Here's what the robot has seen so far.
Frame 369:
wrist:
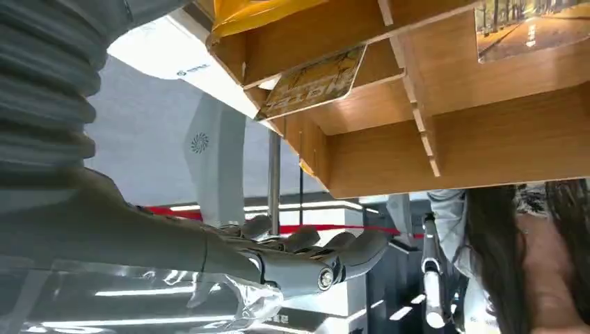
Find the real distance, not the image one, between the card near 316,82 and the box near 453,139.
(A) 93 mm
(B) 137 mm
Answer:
(B)
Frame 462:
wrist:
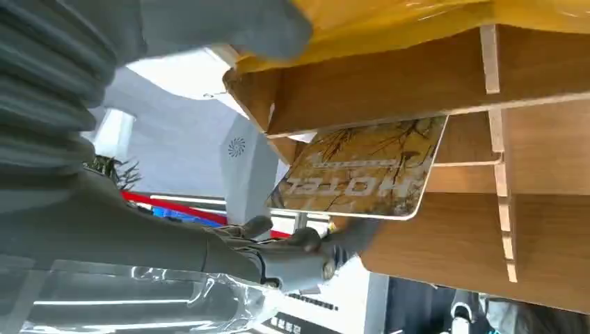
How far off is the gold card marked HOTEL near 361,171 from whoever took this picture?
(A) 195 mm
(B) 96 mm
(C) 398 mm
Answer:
(B)
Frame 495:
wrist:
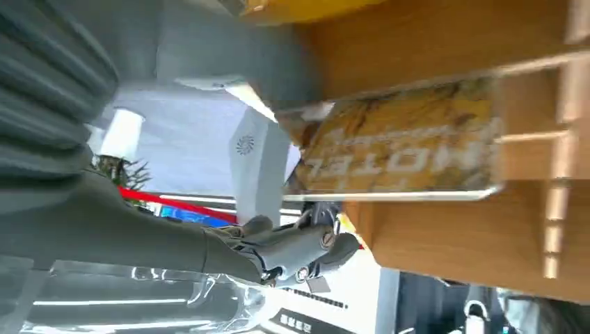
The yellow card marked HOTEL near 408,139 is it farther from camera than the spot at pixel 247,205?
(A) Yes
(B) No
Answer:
(B)
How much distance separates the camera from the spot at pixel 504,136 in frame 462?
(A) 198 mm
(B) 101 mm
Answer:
(B)
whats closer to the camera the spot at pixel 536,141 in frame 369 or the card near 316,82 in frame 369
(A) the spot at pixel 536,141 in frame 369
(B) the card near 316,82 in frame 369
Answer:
(B)
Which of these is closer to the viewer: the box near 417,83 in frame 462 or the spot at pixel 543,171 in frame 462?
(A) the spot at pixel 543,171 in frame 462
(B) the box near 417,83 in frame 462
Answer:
(B)
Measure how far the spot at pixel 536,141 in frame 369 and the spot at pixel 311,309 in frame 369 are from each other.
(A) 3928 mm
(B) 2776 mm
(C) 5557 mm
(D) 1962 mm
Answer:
(C)
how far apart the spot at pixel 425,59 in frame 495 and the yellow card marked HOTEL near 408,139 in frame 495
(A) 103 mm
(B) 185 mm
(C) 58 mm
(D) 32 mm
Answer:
(D)
